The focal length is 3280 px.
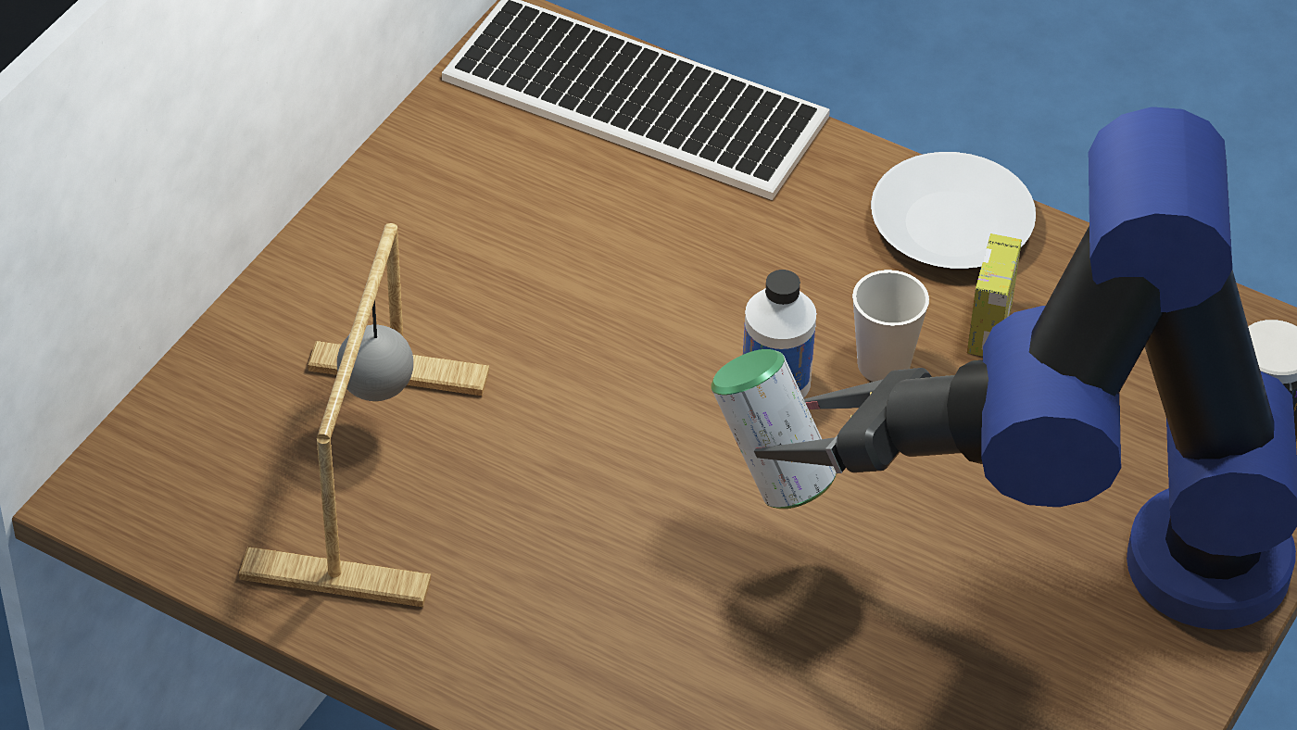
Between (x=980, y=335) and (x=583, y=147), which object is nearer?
(x=980, y=335)

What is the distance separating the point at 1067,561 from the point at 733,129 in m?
0.587

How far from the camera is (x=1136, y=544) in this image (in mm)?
2794

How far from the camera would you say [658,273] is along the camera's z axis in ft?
9.993

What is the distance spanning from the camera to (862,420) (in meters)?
2.631

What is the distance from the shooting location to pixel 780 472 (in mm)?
2716

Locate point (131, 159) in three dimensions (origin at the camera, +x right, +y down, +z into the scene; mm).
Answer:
(-438, -174, 2773)

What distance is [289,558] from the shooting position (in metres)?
2.795

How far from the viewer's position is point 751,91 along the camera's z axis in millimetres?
3190

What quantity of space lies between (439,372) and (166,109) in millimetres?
350

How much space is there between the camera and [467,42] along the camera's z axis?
3.235 metres

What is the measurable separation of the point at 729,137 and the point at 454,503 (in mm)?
511

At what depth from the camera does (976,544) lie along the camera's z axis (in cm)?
283.5

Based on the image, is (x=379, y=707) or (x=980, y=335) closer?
(x=379, y=707)

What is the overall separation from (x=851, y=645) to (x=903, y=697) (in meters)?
0.067

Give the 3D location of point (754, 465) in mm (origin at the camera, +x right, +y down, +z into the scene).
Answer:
(88, 84, 2724)

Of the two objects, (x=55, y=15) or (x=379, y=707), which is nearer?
(x=379, y=707)
